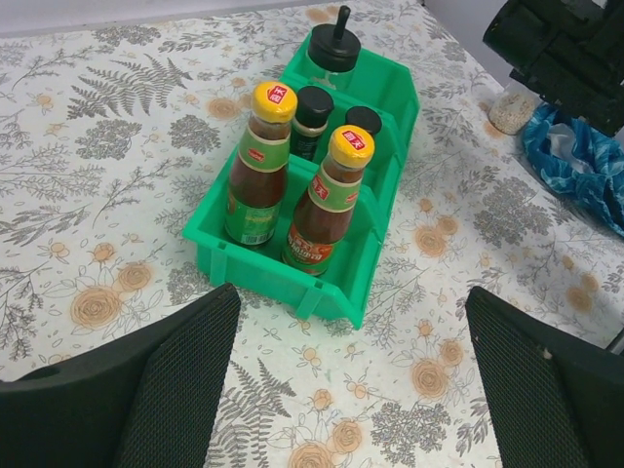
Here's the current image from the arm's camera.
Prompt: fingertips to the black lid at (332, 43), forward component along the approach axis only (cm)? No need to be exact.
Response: 41 cm.

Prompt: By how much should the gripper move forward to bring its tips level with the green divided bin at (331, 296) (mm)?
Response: 116 mm.

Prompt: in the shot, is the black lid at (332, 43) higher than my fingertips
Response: Yes.

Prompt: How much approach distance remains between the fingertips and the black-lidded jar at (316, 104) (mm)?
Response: 308 mm.

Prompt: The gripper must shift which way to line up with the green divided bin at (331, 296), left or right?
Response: Left.

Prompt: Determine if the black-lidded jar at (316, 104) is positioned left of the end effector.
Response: Yes.

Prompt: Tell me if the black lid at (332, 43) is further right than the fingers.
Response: No.

